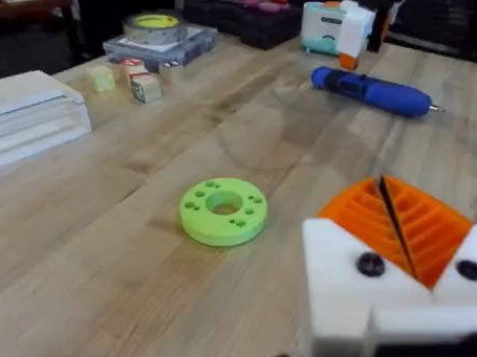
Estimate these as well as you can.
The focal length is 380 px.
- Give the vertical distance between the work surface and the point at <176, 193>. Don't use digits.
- zero centimetres
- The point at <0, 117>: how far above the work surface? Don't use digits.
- four centimetres
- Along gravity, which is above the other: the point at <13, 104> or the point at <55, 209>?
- the point at <13, 104>
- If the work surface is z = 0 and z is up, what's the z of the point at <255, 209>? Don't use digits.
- two centimetres
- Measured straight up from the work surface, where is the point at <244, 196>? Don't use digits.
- two centimetres
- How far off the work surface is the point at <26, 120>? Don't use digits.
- three centimetres
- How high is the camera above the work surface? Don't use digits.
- twenty-eight centimetres
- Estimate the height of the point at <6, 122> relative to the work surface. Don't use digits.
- three centimetres
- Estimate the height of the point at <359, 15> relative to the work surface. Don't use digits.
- fifteen centimetres
